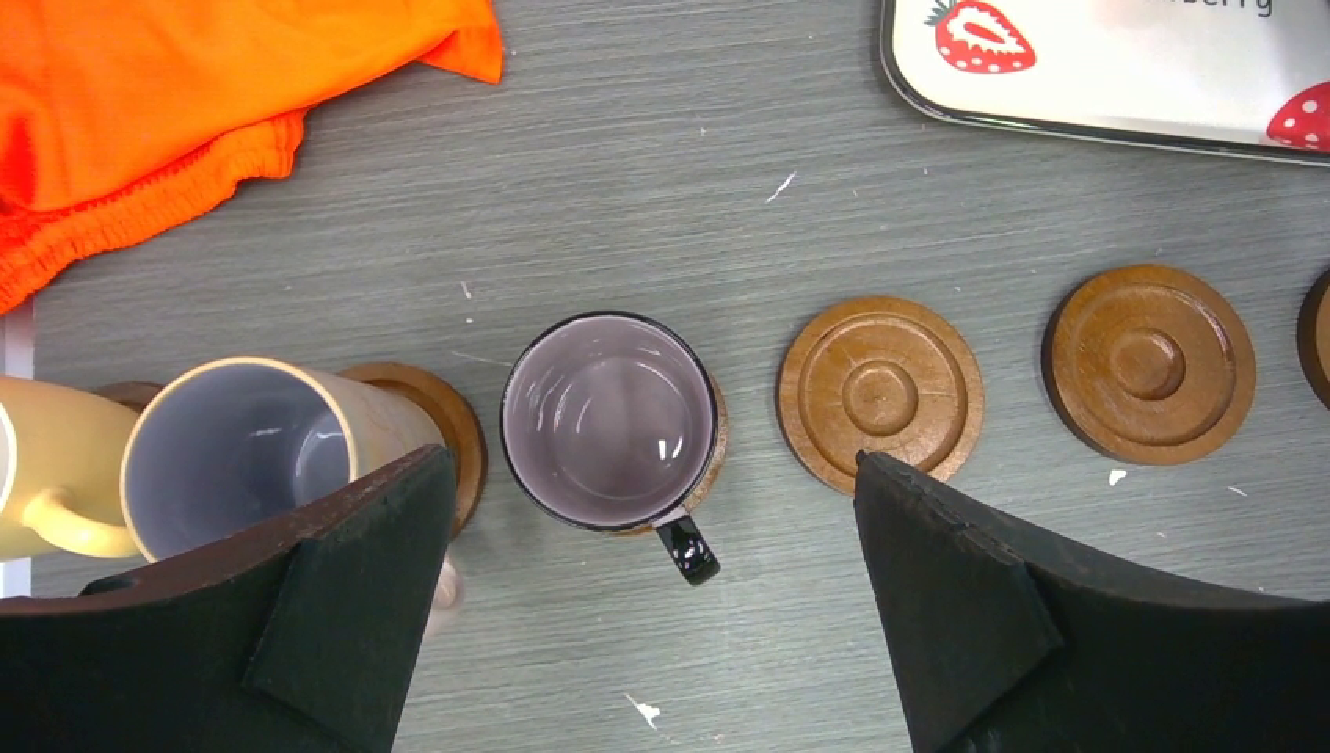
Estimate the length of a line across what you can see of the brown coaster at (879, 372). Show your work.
Physical span ≈ 10.9 cm
Opposite edges: (778, 408), (979, 377)
Span in pixels = sqrt((979 - 778)^2 + (408 - 377)^2) = 203 px
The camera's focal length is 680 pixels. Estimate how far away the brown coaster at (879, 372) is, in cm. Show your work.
Depth = focal length * physical span / span in pixels = 680 * 10.9 / 203 = 36.5 cm
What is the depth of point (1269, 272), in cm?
37.7
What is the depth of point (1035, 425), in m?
0.367
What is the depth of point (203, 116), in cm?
35.3
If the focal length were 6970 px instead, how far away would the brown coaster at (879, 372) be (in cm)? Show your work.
Depth = focal length * physical span / span in pixels = 6970 * 10.9 / 203 = 374.3 cm
